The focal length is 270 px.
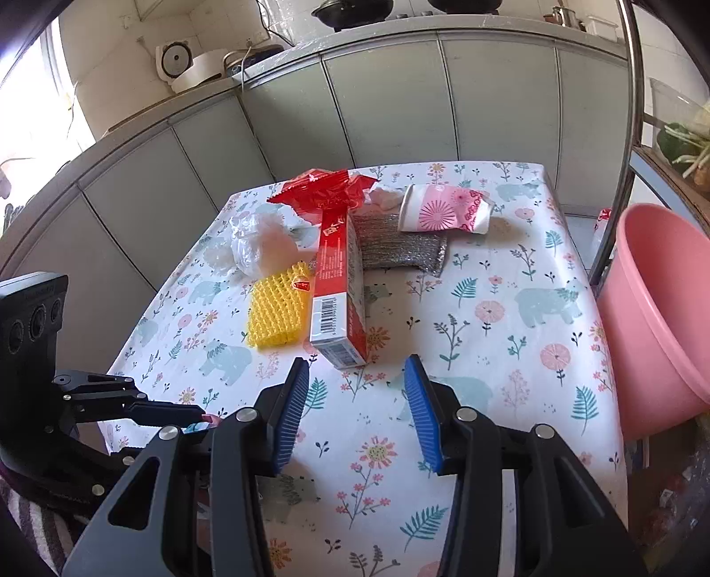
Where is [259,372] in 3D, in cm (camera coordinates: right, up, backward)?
(-7.6, -6.3, -20.3)

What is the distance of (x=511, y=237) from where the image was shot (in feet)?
0.752

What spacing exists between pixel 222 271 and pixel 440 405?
12.21 inches

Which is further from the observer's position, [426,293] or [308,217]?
[308,217]

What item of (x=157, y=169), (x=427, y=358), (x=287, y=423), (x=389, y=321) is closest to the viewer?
(x=287, y=423)

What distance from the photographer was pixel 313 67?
2.307ft

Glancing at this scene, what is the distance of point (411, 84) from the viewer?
69.3cm

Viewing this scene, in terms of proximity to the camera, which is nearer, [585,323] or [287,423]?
[287,423]

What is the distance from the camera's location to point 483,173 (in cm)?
30.4

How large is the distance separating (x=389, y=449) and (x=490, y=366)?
0.083 metres

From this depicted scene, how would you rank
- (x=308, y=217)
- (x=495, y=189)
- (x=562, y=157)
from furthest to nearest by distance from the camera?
1. (x=562, y=157)
2. (x=495, y=189)
3. (x=308, y=217)

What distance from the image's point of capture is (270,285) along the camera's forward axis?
24.8 centimetres

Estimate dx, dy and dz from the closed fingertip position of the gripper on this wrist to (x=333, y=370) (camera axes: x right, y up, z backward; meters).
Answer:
(-0.016, -0.018, -0.060)

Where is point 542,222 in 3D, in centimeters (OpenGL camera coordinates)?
(19.1, 7.3, -22.4)

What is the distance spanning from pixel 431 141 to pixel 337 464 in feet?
3.243

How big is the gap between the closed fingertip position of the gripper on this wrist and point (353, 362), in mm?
53

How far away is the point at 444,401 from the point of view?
0.286ft

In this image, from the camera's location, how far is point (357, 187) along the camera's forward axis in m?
0.262

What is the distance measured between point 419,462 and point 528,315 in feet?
0.420

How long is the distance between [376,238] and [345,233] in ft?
0.187

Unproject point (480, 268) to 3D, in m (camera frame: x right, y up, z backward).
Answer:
(0.107, 0.022, -0.216)

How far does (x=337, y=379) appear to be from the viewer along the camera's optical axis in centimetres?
18.4

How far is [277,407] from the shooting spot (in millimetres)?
85

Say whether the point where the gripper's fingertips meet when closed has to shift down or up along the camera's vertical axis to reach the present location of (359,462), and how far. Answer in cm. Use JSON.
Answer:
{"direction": "down", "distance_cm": 6.3}

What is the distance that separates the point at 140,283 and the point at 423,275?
738 mm

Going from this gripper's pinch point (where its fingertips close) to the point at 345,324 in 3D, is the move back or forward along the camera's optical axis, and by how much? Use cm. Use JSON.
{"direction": "forward", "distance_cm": 3.3}

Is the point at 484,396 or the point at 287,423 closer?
the point at 287,423
